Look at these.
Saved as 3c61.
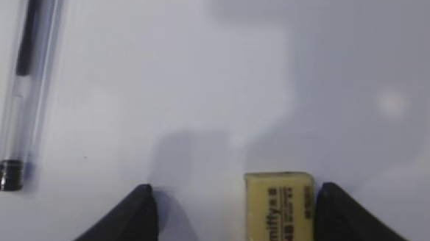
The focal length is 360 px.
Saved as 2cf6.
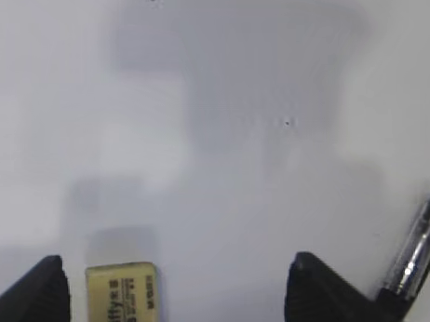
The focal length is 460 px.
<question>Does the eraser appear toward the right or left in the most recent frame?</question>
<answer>left</answer>
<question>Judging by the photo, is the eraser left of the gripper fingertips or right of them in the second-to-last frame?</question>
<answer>right</answer>
